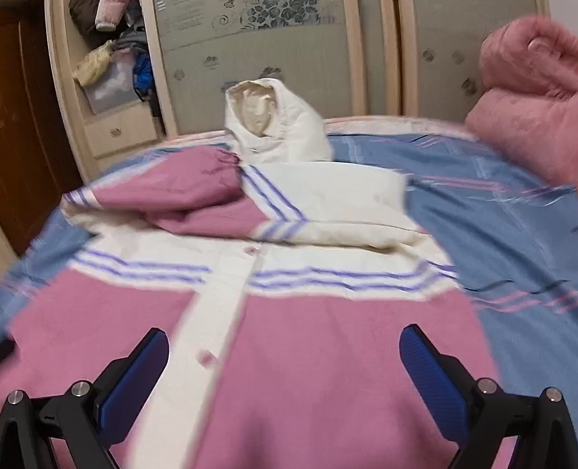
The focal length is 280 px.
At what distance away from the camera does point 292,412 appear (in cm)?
17.7

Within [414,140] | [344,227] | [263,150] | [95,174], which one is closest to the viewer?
[344,227]

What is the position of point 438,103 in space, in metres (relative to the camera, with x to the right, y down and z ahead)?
(0.618, -0.554, 0.946)

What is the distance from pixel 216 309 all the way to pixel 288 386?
116 mm

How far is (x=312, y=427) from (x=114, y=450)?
16.9 centimetres

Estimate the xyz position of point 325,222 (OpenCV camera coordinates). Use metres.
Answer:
(0.045, -0.015, 0.348)

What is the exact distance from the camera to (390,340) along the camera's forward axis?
21.9 centimetres

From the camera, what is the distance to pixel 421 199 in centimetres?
45.3

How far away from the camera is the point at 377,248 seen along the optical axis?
0.332 metres

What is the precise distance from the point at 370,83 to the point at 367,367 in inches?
42.15

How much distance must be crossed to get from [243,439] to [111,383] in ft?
0.466

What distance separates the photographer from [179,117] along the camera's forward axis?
1.043 meters

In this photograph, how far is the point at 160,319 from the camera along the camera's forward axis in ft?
0.865

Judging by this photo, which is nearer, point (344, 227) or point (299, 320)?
point (299, 320)

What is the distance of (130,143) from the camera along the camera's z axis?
115.2cm

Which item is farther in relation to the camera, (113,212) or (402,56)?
(402,56)

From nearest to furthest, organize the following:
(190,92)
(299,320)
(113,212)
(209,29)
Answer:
(299,320), (113,212), (209,29), (190,92)

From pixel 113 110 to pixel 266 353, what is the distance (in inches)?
53.71

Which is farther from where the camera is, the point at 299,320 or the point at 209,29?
the point at 209,29

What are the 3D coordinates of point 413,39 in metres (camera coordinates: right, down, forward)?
(0.481, -0.760, 0.803)

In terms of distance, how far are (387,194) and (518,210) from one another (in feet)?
1.014

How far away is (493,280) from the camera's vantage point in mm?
273

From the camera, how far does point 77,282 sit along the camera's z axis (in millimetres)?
302
